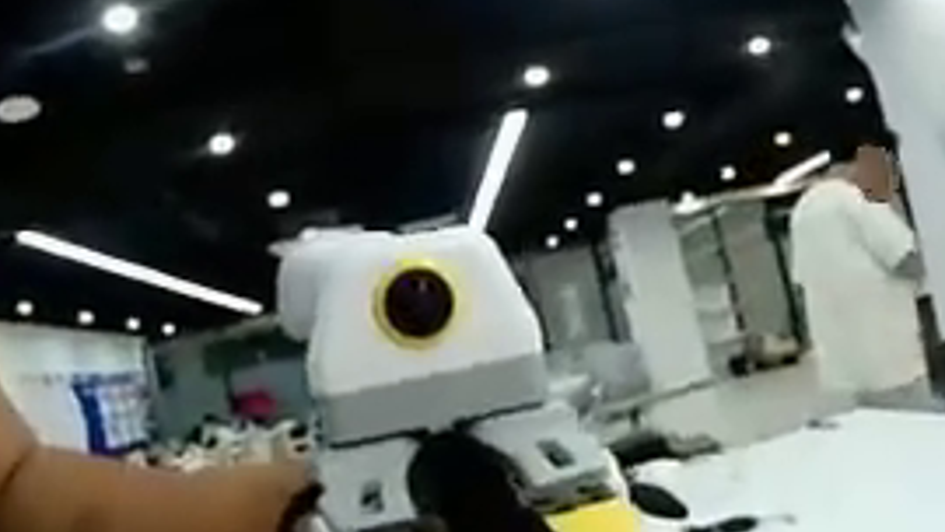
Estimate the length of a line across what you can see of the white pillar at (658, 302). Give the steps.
Actual size ≈ 153.3 cm
Edges: (635, 209), (680, 385)
Size in pixels = √((680 - 635)² + (385 - 209)²) = 182 px
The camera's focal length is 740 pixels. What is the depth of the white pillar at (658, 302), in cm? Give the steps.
Depth = focal length × actual size / size in pixels = 740 × 153.3 / 182 = 623.3 cm
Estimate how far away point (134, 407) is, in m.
6.072
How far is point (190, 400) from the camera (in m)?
6.123
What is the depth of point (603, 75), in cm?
421.1
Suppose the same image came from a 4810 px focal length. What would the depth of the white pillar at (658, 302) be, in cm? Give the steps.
Depth = focal length × actual size / size in pixels = 4810 × 153.3 / 182 = 4051.5 cm
